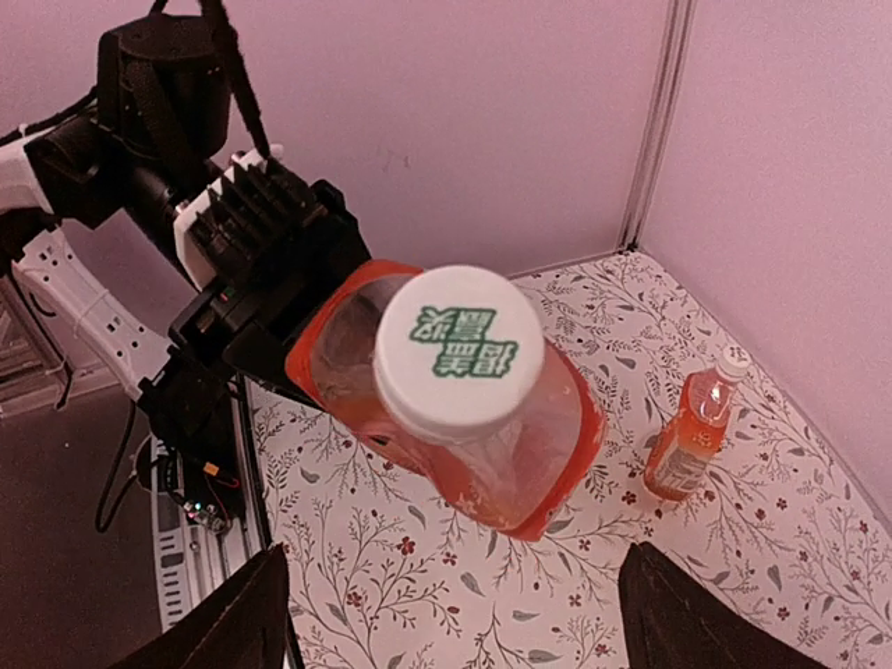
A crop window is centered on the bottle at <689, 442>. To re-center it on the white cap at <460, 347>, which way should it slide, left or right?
left
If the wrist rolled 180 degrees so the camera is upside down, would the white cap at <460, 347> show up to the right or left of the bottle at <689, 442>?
right
